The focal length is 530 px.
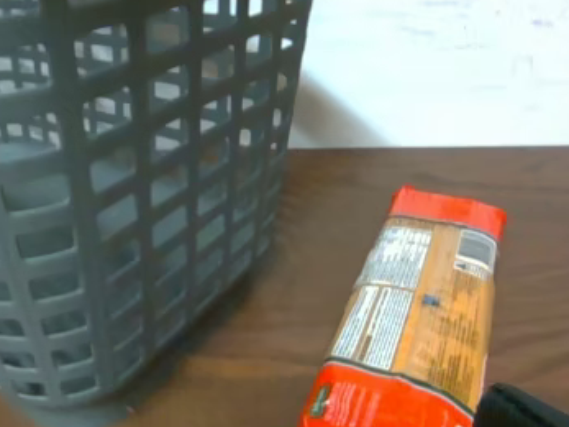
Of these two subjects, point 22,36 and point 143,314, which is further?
point 143,314

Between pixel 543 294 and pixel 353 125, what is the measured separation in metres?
0.28

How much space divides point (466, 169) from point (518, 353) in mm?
267

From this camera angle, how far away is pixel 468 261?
395 mm

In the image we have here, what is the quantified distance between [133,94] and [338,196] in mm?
360

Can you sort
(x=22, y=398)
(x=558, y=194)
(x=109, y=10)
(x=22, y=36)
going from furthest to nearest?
1. (x=558, y=194)
2. (x=22, y=398)
3. (x=109, y=10)
4. (x=22, y=36)

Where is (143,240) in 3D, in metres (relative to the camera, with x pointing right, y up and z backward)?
(-0.064, -0.012, -0.235)

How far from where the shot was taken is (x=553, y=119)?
632 mm

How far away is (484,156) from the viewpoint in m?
0.62

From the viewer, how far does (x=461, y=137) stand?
638 millimetres

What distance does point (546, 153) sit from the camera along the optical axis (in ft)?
2.07

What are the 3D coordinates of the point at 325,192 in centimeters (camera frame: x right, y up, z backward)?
(3.7, 2.0, -54.0)

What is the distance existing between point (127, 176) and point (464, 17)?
46.5 centimetres

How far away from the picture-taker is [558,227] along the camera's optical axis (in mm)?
499

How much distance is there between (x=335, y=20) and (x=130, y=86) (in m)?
0.42

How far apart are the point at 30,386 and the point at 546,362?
0.31 metres

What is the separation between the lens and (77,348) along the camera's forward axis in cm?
23.6

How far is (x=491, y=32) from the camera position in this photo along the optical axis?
0.58m

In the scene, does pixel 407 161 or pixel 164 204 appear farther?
pixel 407 161

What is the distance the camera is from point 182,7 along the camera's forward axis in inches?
8.09

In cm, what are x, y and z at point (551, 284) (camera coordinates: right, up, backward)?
(19.1, -5.3, -42.6)

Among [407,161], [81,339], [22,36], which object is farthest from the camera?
[407,161]

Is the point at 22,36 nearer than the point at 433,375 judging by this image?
Yes
